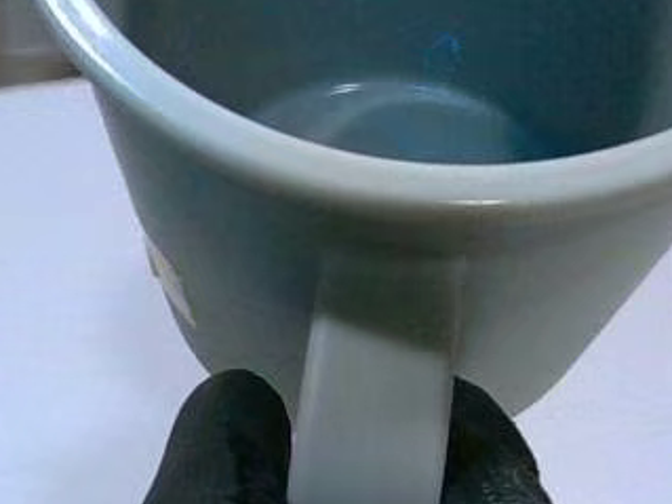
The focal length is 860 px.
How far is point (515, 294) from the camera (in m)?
0.075
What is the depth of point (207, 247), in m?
0.082
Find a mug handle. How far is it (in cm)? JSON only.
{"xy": [373, 410], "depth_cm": 6.9}
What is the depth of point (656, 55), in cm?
11.8
